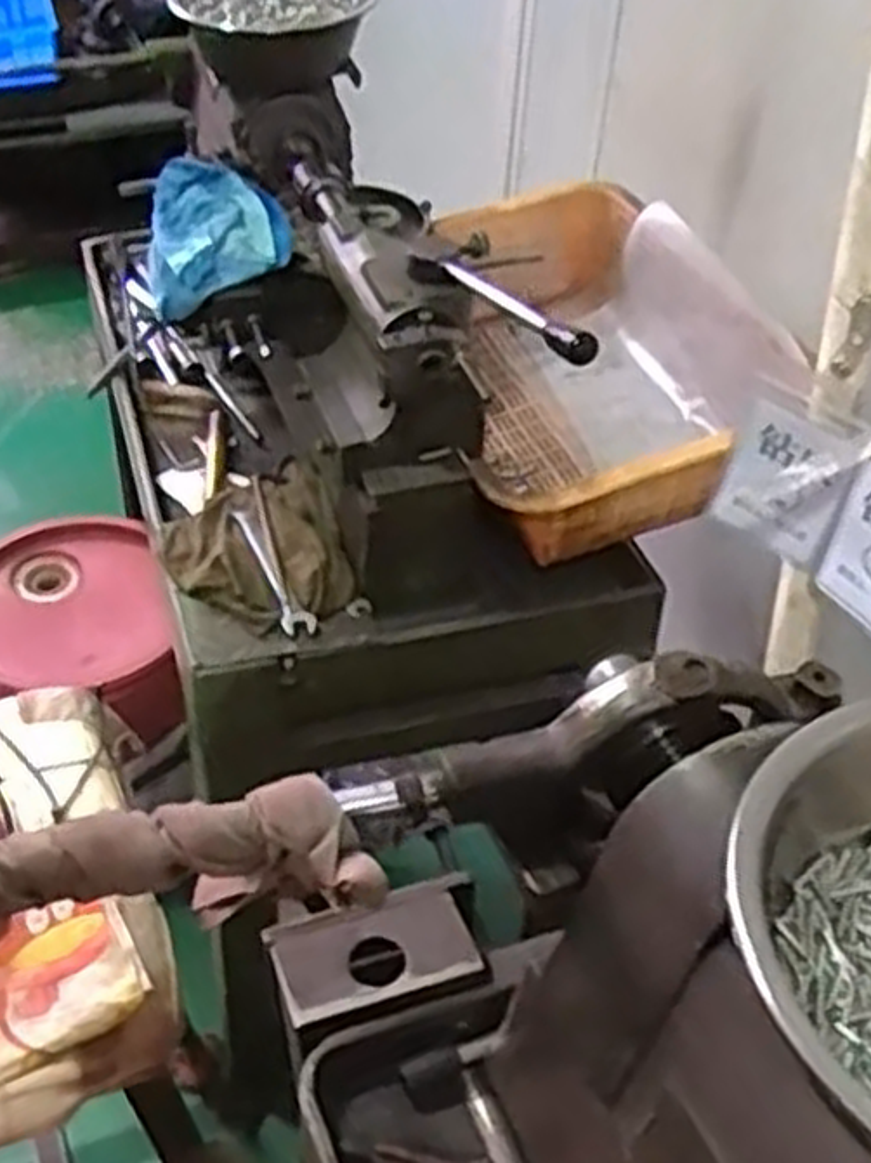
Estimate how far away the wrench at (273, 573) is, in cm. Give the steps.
Opposite edges: (234, 509), (308, 636)
Physical span parallel to the image plane: about 11.1 cm
Span in pixels = sqrt((308 - 234)^2 + (636 - 509)^2) = 147 px
Focal length: about 1200 px
Distance from the camera = focal length * physical span / span in pixels = 1200 * 11.1 / 147 = 90.6 cm
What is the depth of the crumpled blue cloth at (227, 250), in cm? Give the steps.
Opposite edges: (183, 156), (183, 321)
Physical span parallel to the image plane: about 13.3 cm
Span in pixels = 321 - 156 = 165 px
Distance from the camera = focal length * physical span / span in pixels = 1200 * 13.3 / 165 = 96.7 cm
